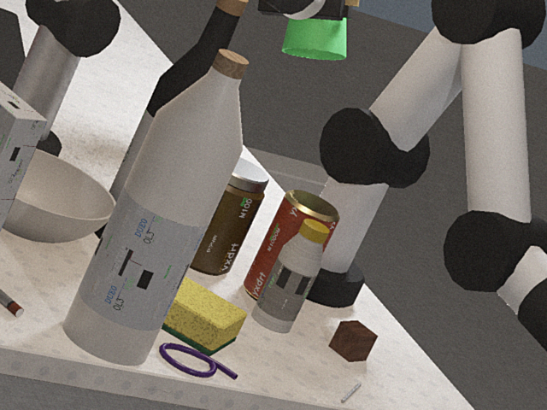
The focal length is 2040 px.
what is distance of the bottle seen at (160, 218) to the camera
~1.89 meters.

Distance from camera: which is greater, pixel (485, 16) or pixel (216, 137)?
Pixel (485, 16).

Which is farther from the spot the photo was taken from, pixel (27, 187) or pixel (124, 292)?
Pixel (27, 187).

Please report the distance between the lens and the block seen at (353, 341).
~2.19 meters.

In this picture, how far from the camera is pixel (75, 94)?
~2.63 meters.

depth from camera for pixel (33, 67)
~2.27 meters.

